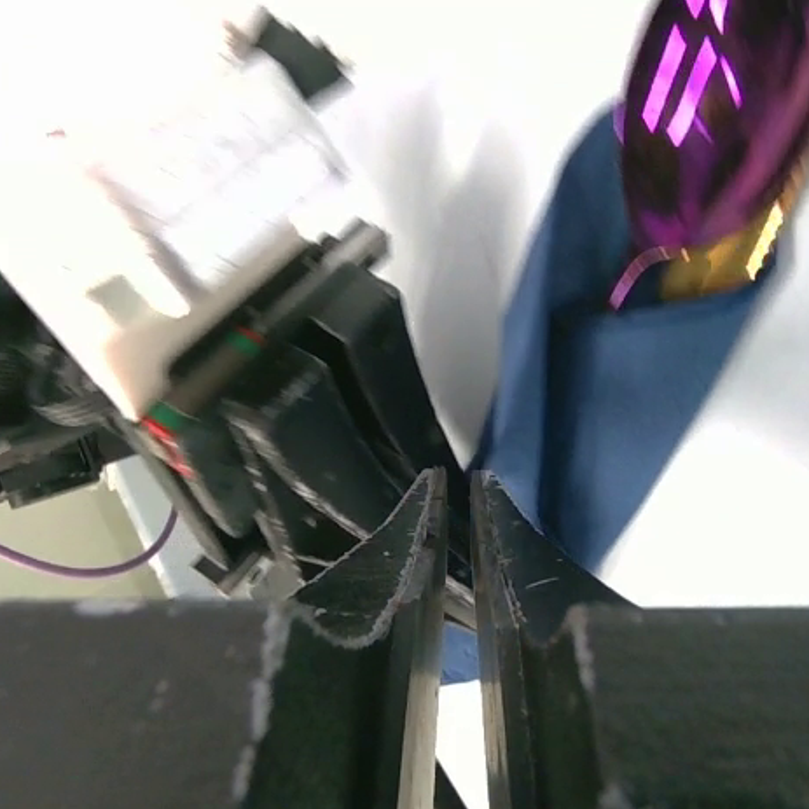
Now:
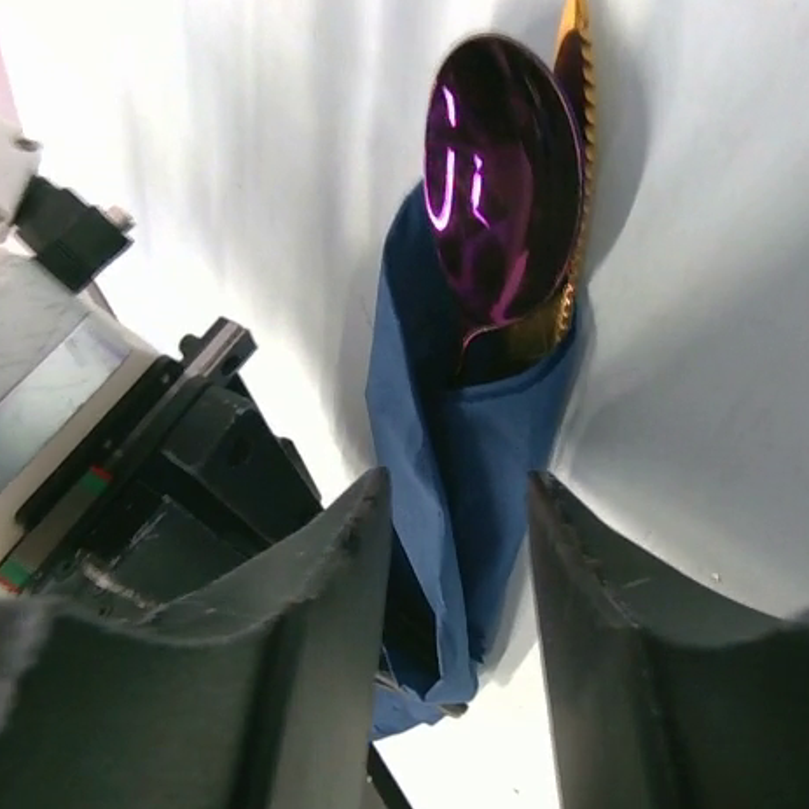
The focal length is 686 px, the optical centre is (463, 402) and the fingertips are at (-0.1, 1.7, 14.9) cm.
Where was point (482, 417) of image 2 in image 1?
[623, 351]
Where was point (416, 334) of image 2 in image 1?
[565, 264]
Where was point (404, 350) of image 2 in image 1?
[545, 280]
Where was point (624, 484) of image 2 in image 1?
[801, 426]
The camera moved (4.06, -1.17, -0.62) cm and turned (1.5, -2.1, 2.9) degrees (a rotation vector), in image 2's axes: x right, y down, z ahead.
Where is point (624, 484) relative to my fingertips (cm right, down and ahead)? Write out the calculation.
Same point in image 1: (801, 426)
Lens distortion: small
With the camera's turn undone = (801, 426) rotated by (-1.5, 2.1, -2.9) degrees = (834, 426)
Parallax in x = 834 - 624 = 210 px
Pixels from centre = 834 - 463 = 371 px
Depth = (focal length * move right - pixels from centre * move ahead) / parallax = (686 * 4.06 - 371 * (-0.62)) / 210 = (2785.16 - (-230.02)) / 210 = 3015.18 / 210 = 14.4 cm
Right of the camera = (x - centre x) * depth / focal length = (624 - 463) * 14.4 / 686 = 3.4 cm
Down from the camera = (y - centre y) * depth / focal length = (484 - 402) * 14.4 / 686 = 1.7 cm
From the fingertips = (right, down, depth) - fingertips = (3.4, 1.7, 14.4) - (-0.1, 1.7, 14.9) = (3.5, 0.0, -0.5) cm
If I closed now, would that point be between the fingertips? maybe
